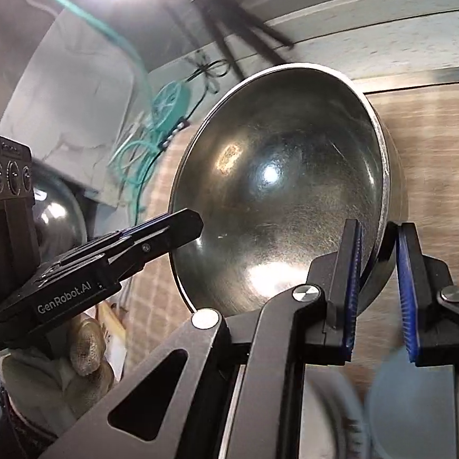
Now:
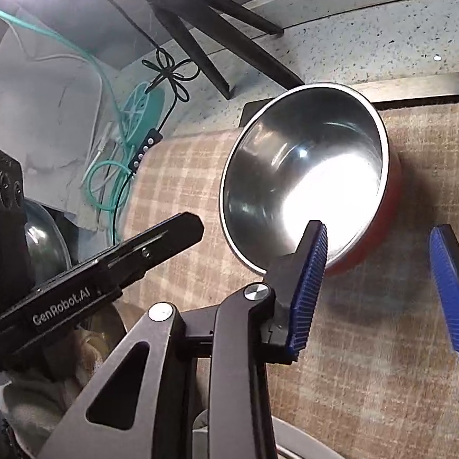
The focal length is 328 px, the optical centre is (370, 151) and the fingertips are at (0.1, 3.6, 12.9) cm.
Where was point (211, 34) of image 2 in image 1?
[241, 42]
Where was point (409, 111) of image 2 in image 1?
[378, 99]
